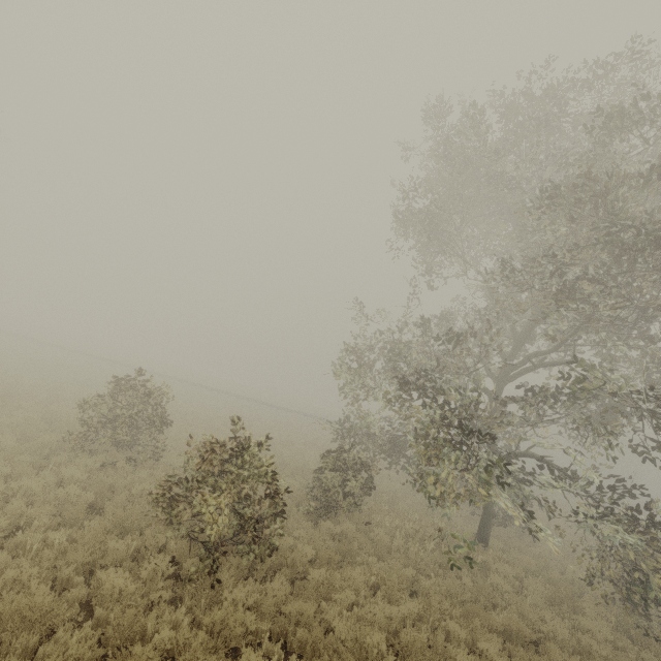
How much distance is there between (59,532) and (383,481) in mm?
15188

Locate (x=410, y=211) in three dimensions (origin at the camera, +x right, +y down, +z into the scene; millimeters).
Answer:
(3625, -5403, 14969)

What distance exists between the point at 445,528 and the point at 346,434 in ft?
18.8

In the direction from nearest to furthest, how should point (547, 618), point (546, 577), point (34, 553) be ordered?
1. point (34, 553)
2. point (547, 618)
3. point (546, 577)

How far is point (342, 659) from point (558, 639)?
606 centimetres

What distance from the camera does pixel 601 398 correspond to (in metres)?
13.1

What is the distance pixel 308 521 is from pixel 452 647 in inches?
214

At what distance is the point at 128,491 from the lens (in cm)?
950

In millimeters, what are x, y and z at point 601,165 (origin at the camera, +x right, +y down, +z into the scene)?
(7255, -4408, 8844)

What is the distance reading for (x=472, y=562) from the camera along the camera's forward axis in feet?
24.4

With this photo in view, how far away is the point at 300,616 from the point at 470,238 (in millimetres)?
15309

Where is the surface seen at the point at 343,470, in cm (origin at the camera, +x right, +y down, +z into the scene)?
(46, 500, 1180)

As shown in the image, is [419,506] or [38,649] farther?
[419,506]

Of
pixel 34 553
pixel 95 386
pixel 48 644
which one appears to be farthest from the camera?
pixel 95 386

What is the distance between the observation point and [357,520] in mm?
10703

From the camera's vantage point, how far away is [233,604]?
6.12 meters

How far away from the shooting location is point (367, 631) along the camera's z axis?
20.0ft

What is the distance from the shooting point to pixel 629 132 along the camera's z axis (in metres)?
8.19

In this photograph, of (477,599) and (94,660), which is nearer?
(94,660)

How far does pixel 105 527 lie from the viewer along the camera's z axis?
299 inches

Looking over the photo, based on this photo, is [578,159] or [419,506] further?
[419,506]

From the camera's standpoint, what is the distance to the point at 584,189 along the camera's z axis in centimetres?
857
